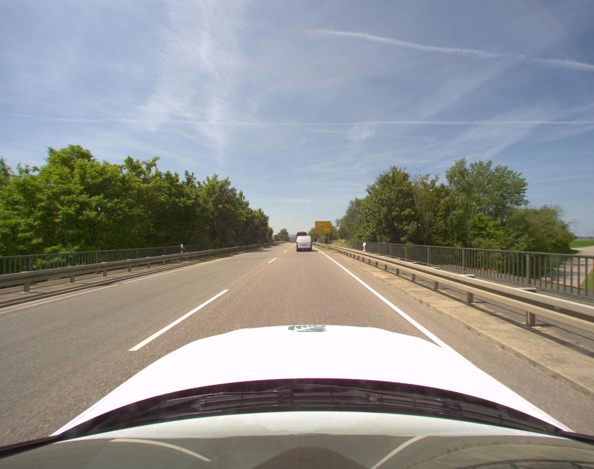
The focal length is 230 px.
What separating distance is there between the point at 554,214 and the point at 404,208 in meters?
45.7

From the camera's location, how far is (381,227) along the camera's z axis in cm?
2230

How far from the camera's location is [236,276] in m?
9.79

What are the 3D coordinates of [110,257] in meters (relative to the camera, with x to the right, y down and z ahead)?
(-10.42, 1.30, 13.32)

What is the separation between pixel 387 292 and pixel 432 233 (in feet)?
65.9

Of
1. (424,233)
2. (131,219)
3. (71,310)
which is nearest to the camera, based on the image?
(71,310)

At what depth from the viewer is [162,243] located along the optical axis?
2078 centimetres

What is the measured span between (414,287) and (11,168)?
81.6 ft

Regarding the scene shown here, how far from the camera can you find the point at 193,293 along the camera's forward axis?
6.71m

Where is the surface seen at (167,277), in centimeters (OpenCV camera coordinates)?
(-556, 183, 1016)

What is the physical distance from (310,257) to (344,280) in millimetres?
11002

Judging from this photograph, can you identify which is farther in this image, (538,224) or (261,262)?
(538,224)

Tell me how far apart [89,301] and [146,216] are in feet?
47.0

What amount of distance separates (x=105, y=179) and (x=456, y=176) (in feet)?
96.4

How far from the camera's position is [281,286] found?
292 inches

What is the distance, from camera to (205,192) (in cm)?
2885

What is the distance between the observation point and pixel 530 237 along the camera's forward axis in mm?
37912

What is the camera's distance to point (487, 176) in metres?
33.9

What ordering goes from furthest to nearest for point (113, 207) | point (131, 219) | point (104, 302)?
point (131, 219) → point (113, 207) → point (104, 302)

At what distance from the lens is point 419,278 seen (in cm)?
788

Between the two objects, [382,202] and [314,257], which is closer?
[314,257]

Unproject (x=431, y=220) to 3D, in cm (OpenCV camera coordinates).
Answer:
(1458, -151, 2481)
